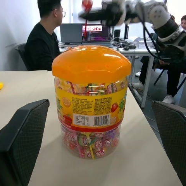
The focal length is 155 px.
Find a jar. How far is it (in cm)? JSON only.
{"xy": [91, 97], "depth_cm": 23.2}
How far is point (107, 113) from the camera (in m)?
0.245
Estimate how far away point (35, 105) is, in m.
0.081
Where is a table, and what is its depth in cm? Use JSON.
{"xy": [14, 116], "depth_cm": 7.0}
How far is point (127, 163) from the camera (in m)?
0.305
